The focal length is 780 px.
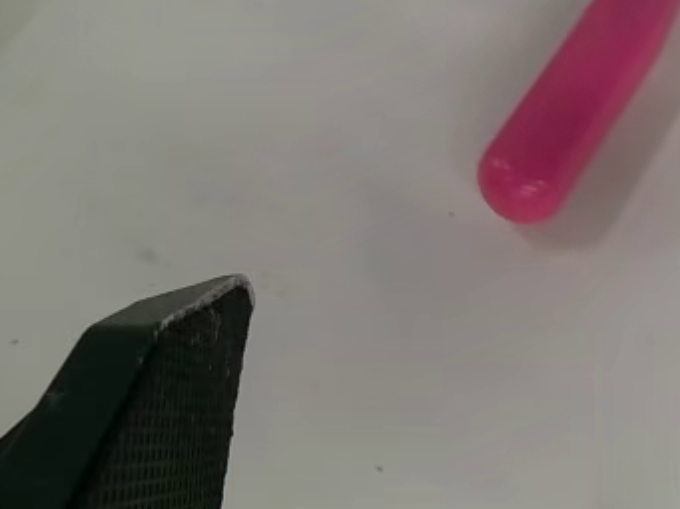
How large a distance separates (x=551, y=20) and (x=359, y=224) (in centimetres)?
7.2

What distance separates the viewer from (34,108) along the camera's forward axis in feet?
0.74

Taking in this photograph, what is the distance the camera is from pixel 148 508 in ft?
0.23

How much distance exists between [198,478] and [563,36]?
0.495 feet

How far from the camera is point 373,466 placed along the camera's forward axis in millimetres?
163

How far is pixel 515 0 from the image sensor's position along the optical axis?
7.86 inches

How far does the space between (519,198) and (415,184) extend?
0.101ft

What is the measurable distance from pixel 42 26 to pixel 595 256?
0.17 m

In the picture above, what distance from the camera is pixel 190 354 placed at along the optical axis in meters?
0.08

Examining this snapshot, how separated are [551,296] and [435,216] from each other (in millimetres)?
34

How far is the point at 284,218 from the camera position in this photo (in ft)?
0.64

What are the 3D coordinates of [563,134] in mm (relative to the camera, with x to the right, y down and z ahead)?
(49, -26, 166)

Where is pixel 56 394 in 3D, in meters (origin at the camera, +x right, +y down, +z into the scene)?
(-0.024, 0.012, 0.070)

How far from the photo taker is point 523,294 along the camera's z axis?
172 millimetres

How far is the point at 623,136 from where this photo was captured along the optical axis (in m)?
0.18

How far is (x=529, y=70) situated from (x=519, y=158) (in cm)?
3.7

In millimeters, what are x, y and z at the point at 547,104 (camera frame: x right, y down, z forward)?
(45, -33, 168)

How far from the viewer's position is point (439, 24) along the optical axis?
0.20 metres
